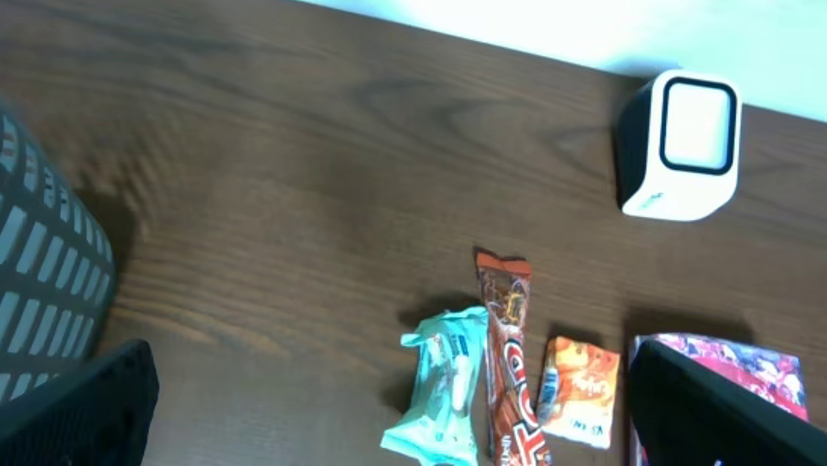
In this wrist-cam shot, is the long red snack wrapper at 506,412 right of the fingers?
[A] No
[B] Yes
B

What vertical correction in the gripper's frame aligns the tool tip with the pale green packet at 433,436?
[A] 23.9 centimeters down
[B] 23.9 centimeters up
A

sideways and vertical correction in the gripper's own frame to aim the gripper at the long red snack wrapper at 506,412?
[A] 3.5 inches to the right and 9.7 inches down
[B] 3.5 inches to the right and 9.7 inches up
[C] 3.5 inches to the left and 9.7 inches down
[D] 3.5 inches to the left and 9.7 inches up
A

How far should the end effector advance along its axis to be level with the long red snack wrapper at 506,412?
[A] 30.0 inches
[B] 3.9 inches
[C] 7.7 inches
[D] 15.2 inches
C

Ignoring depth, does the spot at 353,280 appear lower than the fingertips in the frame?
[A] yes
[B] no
B

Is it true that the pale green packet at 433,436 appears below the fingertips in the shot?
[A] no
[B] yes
B

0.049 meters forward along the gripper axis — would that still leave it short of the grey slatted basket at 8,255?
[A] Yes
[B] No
A

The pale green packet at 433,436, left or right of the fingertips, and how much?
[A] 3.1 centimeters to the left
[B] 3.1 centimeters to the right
B

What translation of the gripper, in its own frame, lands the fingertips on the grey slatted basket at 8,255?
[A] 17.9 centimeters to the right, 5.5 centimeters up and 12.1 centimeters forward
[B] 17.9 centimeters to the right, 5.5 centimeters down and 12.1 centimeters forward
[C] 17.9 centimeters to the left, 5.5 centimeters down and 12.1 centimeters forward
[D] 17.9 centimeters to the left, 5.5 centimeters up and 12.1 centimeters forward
C

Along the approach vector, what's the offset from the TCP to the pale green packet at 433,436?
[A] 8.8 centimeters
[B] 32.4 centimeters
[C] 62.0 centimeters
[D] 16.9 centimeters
D

